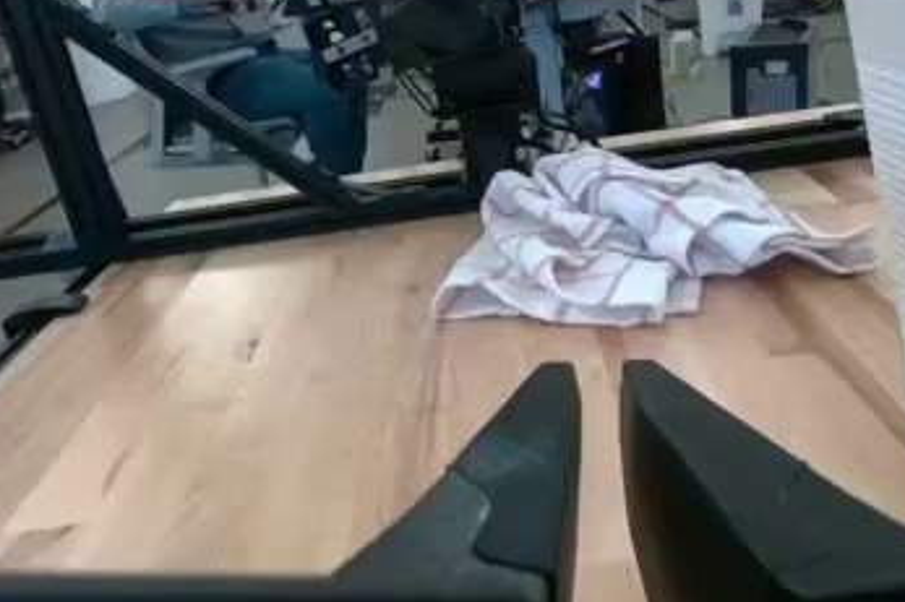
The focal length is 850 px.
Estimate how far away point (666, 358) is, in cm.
49.2
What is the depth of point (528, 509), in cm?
6.6
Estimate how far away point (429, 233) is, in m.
0.77
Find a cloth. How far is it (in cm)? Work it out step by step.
Pixel: (603, 243)
Endpoints: (486, 233), (872, 247)
Apparent size = sqrt((872 - 486)^2 + (247 - 233)^2) = 386 px
Physical size: about 28.0 cm
Distance from the camera = focal length * physical size / apparent size = 850 * 28.0 / 386 = 61.7 cm
